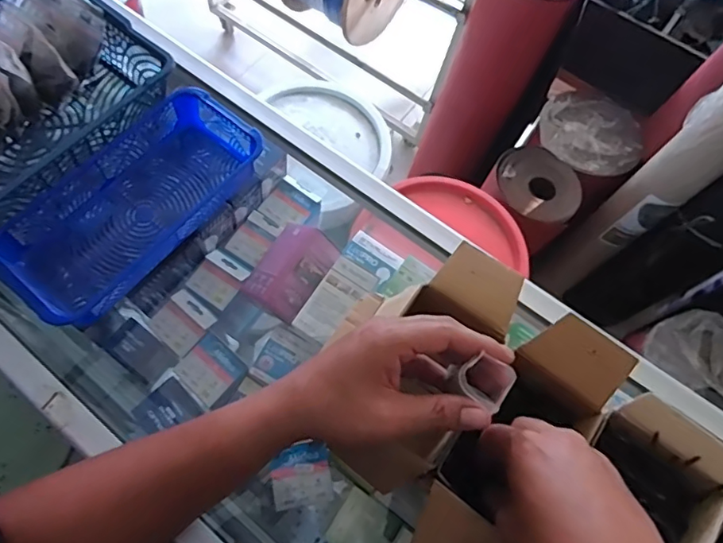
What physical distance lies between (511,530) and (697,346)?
1003 millimetres

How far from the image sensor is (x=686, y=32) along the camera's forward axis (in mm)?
1313

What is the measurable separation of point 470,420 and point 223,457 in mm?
168

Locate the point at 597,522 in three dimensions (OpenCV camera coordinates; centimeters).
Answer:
(12.8, 13.7, 31.5)

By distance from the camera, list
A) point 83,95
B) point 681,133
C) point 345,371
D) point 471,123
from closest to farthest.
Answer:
point 345,371 < point 83,95 < point 681,133 < point 471,123

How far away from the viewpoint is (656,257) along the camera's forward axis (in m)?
1.361

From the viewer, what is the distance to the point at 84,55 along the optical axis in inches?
22.19

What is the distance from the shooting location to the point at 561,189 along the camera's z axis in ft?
4.279

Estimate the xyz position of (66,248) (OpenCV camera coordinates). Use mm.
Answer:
(-310, -24, 523)

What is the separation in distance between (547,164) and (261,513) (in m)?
1.030

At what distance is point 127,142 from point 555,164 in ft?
3.590

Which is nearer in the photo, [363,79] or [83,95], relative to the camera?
[83,95]

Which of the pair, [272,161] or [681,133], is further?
[681,133]

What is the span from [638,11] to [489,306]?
3.863 ft

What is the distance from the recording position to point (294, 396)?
0.359 m

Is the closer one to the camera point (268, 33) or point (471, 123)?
point (471, 123)

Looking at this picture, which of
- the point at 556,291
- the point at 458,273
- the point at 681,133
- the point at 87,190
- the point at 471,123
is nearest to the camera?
the point at 458,273

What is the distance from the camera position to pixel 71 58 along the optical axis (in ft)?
1.833

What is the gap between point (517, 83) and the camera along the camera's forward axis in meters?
1.352

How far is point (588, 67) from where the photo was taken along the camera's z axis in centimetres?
167.1

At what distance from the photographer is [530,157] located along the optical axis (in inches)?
54.20

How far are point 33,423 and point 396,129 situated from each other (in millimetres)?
1475

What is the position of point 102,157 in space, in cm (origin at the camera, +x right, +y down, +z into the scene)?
(-26.7, -11.7, 51.1)
